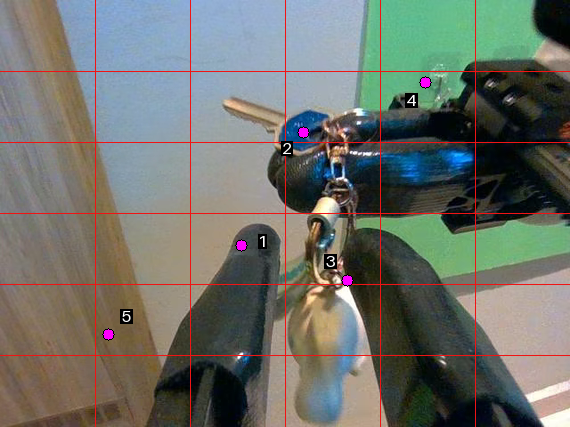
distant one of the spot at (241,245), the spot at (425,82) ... The spot at (425,82).
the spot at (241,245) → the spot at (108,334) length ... 28.2 inches.
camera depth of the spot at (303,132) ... 4.5 inches.
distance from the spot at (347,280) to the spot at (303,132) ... 1.9 inches.
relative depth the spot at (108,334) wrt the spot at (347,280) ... 22.9 inches.
